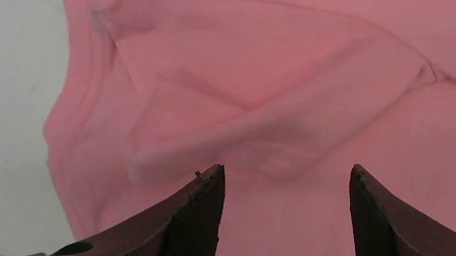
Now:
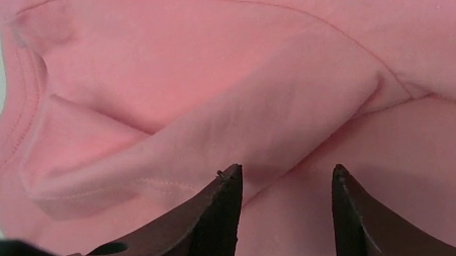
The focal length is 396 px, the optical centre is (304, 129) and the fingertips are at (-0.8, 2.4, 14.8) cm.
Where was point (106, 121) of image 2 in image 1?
[208, 99]
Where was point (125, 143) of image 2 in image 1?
[226, 116]
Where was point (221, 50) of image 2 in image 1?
[301, 45]
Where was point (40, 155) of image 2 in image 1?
[145, 123]
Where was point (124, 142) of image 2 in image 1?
[225, 115]
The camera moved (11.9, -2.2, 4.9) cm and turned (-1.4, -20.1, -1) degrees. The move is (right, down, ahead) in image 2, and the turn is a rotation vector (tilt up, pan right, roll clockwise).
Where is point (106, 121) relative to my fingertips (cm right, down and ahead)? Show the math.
Same point in image 1: (208, 99)
Lens distortion: small
Corrected for the turn = (208, 99) rotated by (1.4, 20.1, 1) degrees = (349, 89)
Shift in x = 349 - 106 = 243 px
Pixels from centre = 349 - 304 = 45 px
Depth = (focal length * move right - pixels from centre * move ahead) / shift = (396 * 11.9 - 45 * 4.9) / 243 = (4712.4 - 220.5) / 243 = 4491.9 / 243 = 18.5 cm
Right of the camera ~ -9.4 cm
Down from the camera ~ -0.4 cm
From the fingertips = (right, down, depth) - fingertips = (-9.4, -0.4, 18.5) - (-0.8, 2.4, 14.8) = (-8.6, -2.8, 3.7) cm
Would the fingertips close on that exact spot? no
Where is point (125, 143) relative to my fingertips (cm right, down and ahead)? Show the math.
Same point in image 1: (226, 116)
Lens distortion: small
Corrected for the turn = (226, 116) rotated by (1.4, 20.1, 1) degrees = (367, 106)
Shift in x = 367 - 125 = 242 px
Pixels from centre = 367 - 304 = 63 px
Depth = (focal length * move right - pixels from centre * move ahead) / shift = (396 * 11.9 - 63 * 4.9) / 242 = (4712.4 - 308.7) / 242 = 4403.7 / 242 = 18.2 cm
Right of the camera = (x - centre x) * depth / focal length = (125 - 304) * 18.2 / 396 = -8.2 cm
Down from the camera = (y - centre y) * depth / focal length = (143 - 129) * 18.2 / 396 = 0.6 cm
From the fingertips = (right, down, depth) - fingertips = (-8.2, 0.6, 18.2) - (-0.8, 2.4, 14.8) = (-7.4, -1.8, 3.4) cm
Would the fingertips close on that exact spot? no
